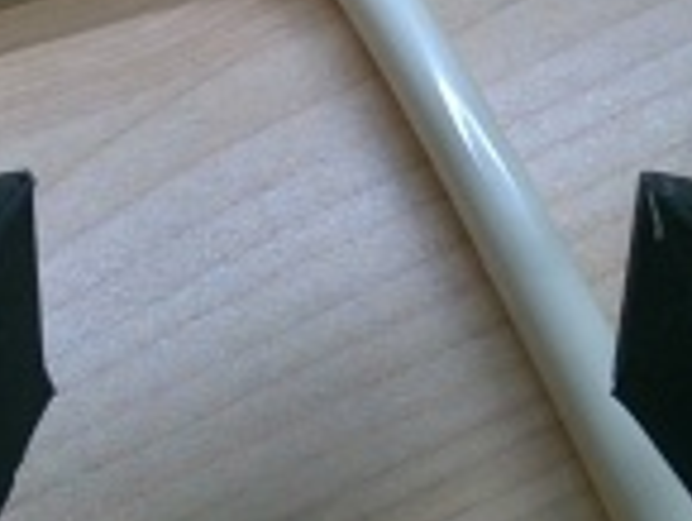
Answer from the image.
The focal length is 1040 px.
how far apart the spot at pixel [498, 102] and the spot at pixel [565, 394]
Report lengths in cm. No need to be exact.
Around 5 cm, point to point.

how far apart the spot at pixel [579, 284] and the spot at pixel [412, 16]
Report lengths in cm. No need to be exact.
Around 4 cm, point to point.

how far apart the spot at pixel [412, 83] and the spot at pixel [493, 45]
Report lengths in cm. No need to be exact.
Around 2 cm, point to point.

